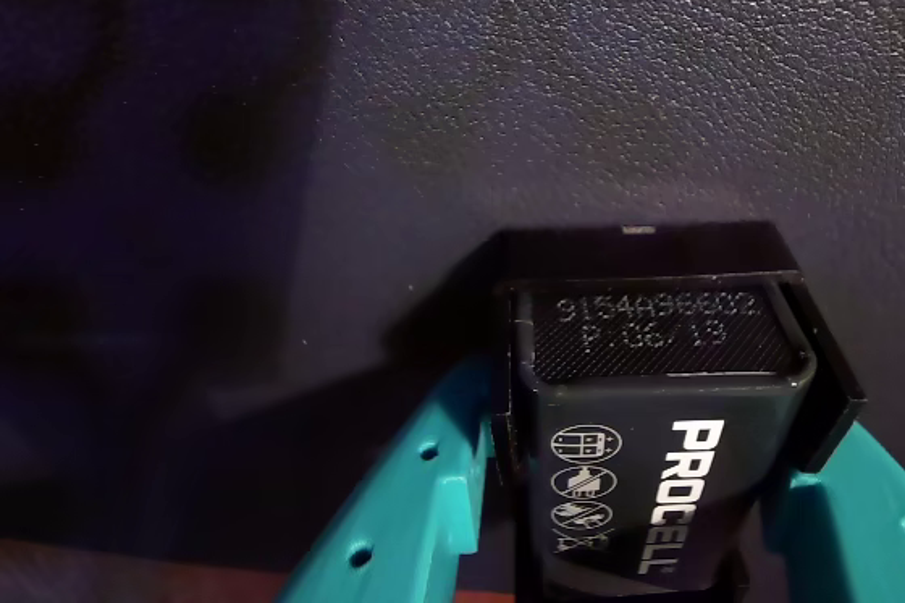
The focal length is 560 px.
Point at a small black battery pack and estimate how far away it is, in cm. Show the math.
Position in the image: (658, 364)
Edge pixels: (496, 417), (801, 404)
Size in the image = sqrt((801 - 496)^2 + (417 - 404)^2) = 305 px
Real size: about 4.5 cm
Depth = focal length * real size / size in the image = 560 * 4.5 / 305 = 8.3 cm
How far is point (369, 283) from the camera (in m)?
0.120
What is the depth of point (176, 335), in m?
0.134
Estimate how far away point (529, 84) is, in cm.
9.4
